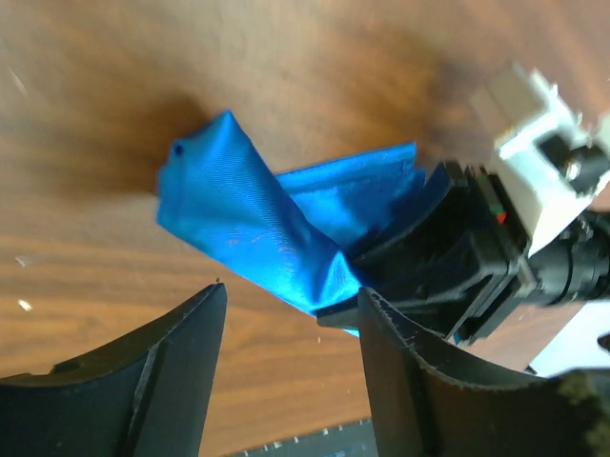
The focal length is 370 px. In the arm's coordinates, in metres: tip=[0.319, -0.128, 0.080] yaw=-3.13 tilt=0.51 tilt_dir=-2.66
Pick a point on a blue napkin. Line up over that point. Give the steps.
Blue napkin: pixel (287, 230)
Going straight down, the gripper lands at: (258, 243)
Offset right in the picture ≈ 0.016 m
Offset up in the picture ≈ 0.002 m
Picture right, in the arm's axes = (cos(yaw), sin(yaw)) = (cos(-3.13), sin(-3.13)) = (-1.000, -0.012)
Picture up, in the arm's axes = (-sin(yaw), cos(yaw)) = (0.012, -1.000)
Move = offset right * picture right + offset up * picture up = 0.016 * (-1.000, -0.012) + 0.002 * (0.012, -1.000) = (-0.016, -0.002) m
Target = tip + move = (0.319, -0.128) + (-0.016, -0.002) = (0.303, -0.130) m
Length of the move = sqrt((-0.016)^2 + (-0.002)^2) = 0.016 m
Lined up before moving (within 0.02 m)? 0.016 < 0.02, so yes
